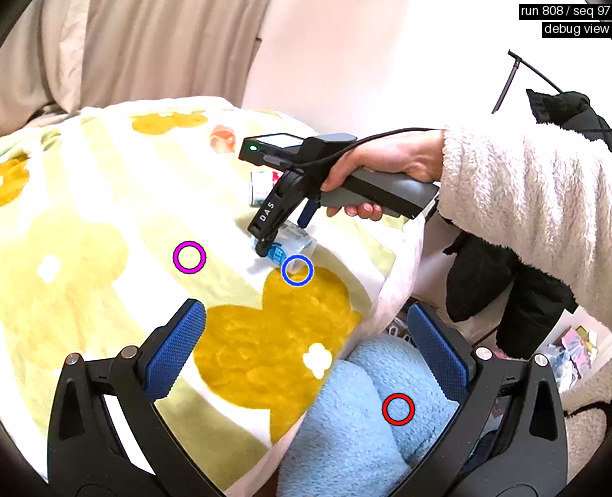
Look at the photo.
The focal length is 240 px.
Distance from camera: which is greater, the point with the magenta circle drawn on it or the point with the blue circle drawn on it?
The point with the blue circle drawn on it
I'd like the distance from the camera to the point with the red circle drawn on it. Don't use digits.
Eleven inches
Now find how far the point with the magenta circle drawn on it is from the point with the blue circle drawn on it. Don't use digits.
Six inches
